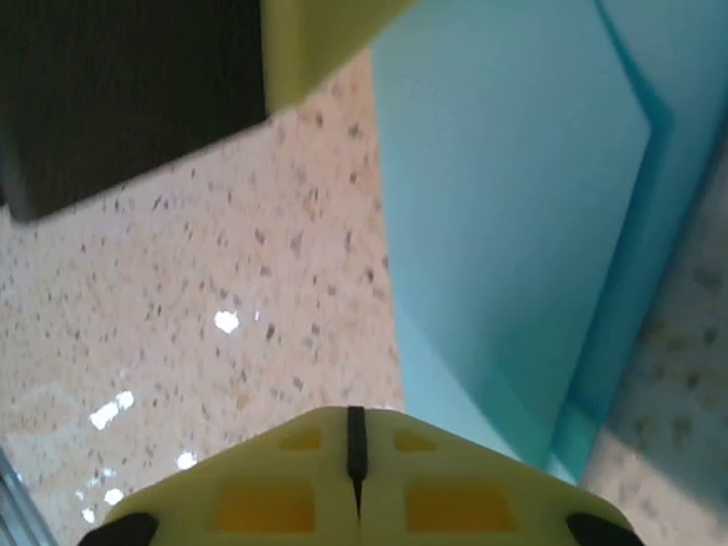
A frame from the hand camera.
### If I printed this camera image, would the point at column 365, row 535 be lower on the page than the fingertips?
Yes.

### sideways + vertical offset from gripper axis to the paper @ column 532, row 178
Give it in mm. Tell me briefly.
You'd move 25mm right and 33mm up.

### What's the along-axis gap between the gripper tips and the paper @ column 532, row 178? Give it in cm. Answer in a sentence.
To be level with the paper @ column 532, row 178, the gripper must still advance 2.0cm.

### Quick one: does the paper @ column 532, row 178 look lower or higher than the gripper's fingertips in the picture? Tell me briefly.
In the picture, the paper @ column 532, row 178 appears higher than the gripper's fingertips.

